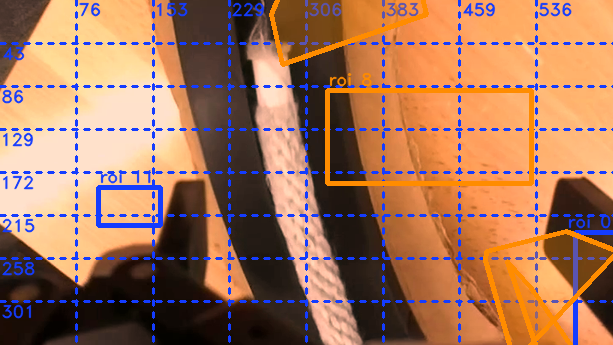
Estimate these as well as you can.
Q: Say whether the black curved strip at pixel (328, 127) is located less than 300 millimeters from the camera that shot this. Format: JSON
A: {"value": true}
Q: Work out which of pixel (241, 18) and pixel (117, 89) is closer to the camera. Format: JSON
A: {"value": "pixel (241, 18)"}
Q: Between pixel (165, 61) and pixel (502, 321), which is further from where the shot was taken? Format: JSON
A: {"value": "pixel (502, 321)"}
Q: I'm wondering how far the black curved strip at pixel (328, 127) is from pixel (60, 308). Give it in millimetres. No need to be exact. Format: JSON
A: {"value_mm": 157}
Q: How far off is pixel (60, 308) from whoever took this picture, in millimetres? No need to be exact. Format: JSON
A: {"value_mm": 99}
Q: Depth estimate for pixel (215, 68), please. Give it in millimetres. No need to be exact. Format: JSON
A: {"value_mm": 243}
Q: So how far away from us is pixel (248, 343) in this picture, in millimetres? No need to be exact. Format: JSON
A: {"value_mm": 85}
